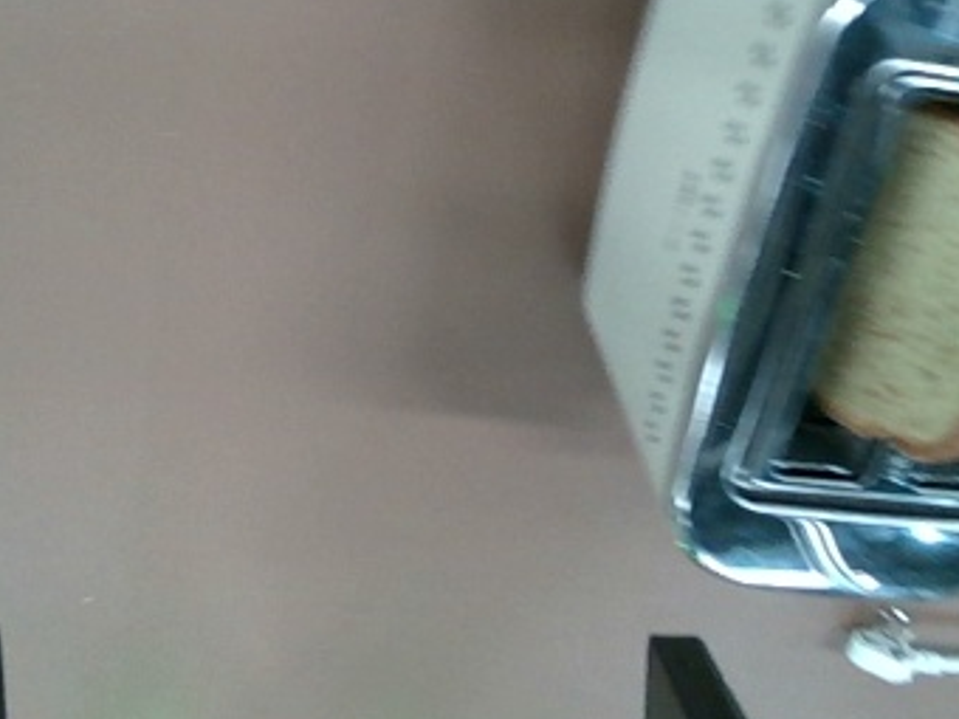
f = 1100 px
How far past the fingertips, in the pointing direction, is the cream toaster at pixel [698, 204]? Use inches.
8.9 in.
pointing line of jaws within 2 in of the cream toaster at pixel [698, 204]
No.
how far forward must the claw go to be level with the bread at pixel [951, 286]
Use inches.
6.3 in.
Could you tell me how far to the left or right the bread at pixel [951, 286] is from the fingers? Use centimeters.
17.3 cm right.
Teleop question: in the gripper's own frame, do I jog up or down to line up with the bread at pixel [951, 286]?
Up.
